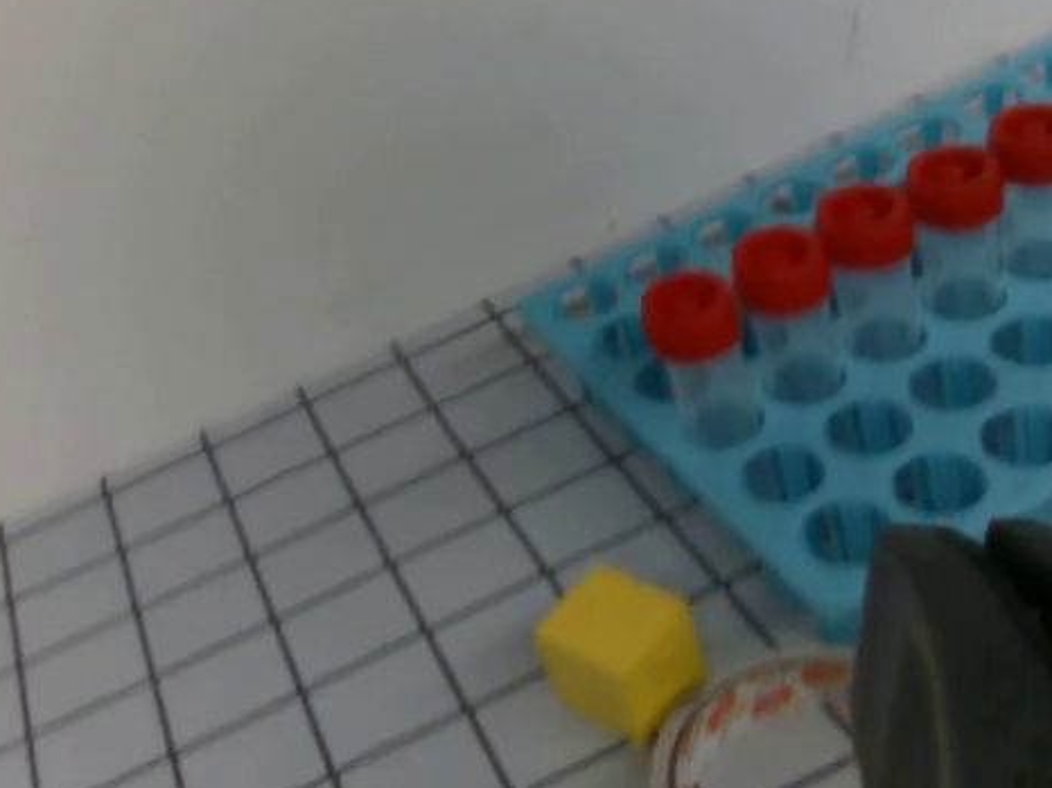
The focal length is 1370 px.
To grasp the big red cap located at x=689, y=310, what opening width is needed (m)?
0.031
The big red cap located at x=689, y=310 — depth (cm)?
46.3
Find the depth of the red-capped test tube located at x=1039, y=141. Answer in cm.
49.1
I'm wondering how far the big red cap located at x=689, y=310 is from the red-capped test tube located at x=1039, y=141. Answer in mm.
144
